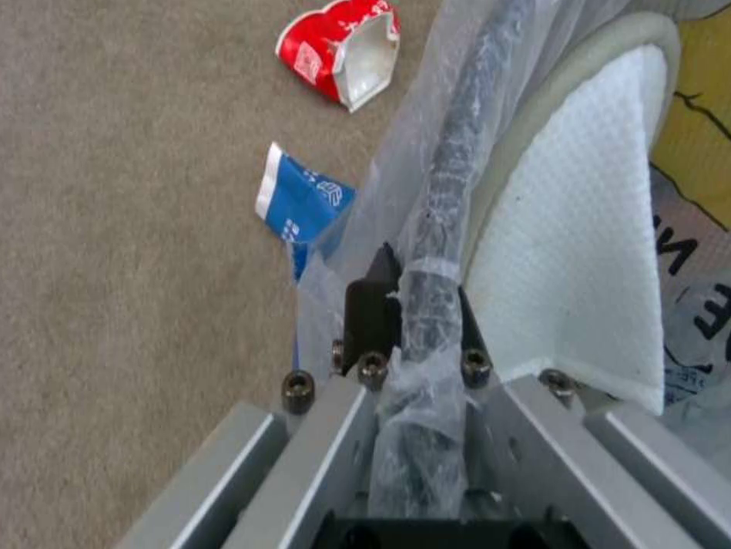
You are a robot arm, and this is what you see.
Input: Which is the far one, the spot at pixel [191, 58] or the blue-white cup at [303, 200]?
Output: spot at pixel [191, 58]
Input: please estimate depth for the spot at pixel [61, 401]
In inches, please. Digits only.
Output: 12.3
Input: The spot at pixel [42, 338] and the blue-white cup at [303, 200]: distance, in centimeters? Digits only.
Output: 24.8
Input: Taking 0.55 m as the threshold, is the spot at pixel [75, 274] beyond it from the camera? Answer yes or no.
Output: no
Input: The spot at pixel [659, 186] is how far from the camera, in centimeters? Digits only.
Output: 19.5
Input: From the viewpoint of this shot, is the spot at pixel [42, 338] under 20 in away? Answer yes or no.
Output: yes
